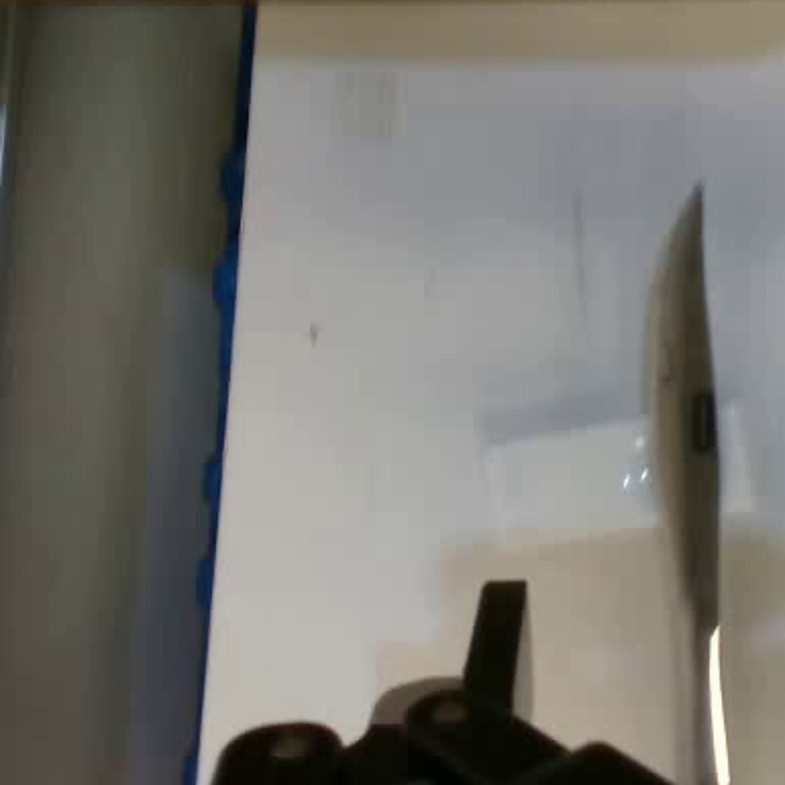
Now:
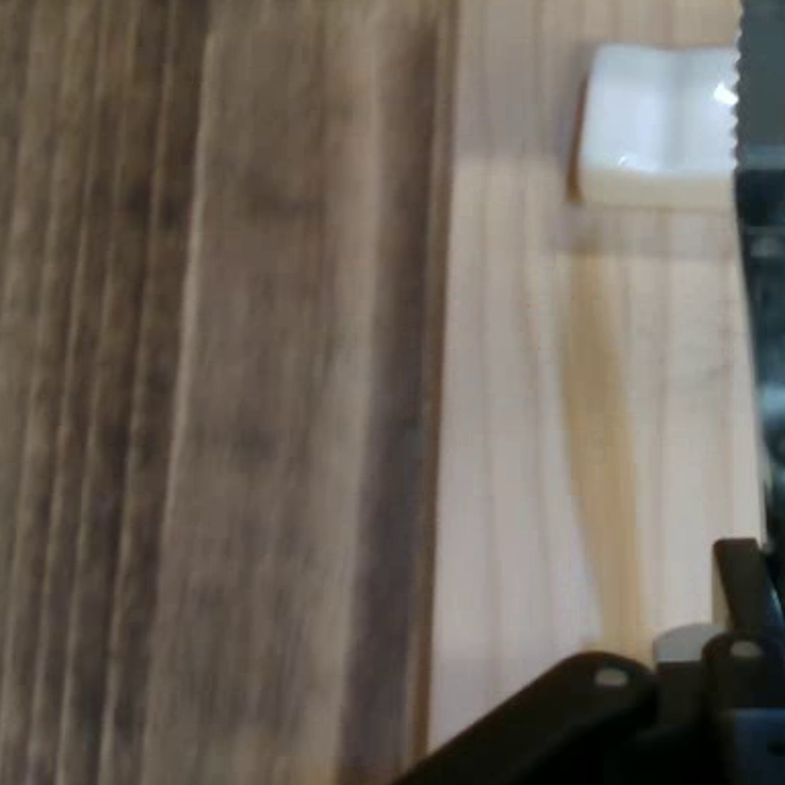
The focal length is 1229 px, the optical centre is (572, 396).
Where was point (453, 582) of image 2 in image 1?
out of view
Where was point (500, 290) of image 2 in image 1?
out of view
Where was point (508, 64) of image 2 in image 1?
out of view
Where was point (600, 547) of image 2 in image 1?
out of view
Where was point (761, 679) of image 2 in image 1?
on the gripper
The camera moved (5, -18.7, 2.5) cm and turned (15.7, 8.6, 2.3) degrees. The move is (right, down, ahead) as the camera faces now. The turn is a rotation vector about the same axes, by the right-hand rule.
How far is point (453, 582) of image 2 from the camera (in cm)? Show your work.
Same point in image 1: out of view, so can't triangulate
Depth by eye ≈ 33.3 cm
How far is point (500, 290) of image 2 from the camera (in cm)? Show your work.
Same point in image 1: out of view, so can't triangulate
Depth by eye ≈ 34.9 cm
